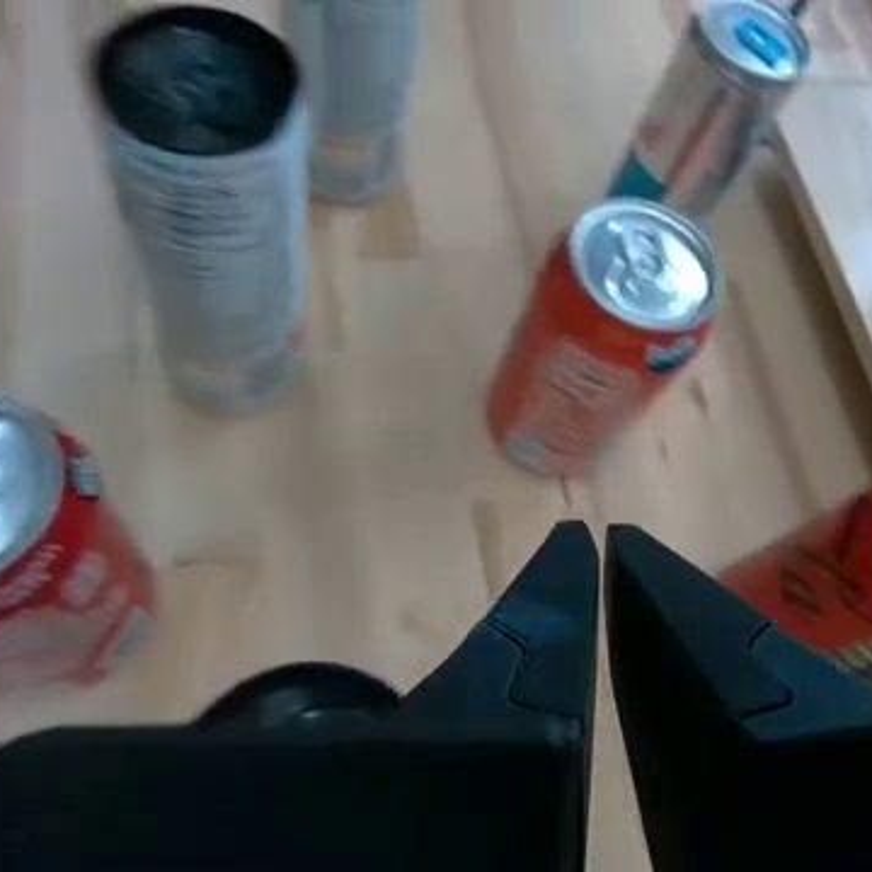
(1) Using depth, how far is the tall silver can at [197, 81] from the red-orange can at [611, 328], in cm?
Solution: About 14.0 cm.
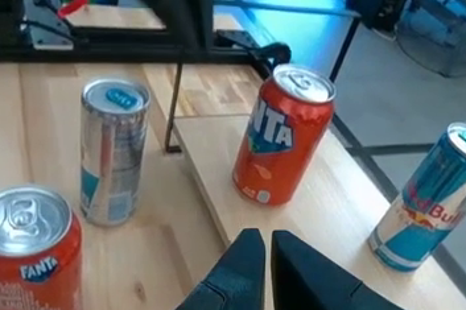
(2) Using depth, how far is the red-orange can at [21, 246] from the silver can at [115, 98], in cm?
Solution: About 14.2 cm.
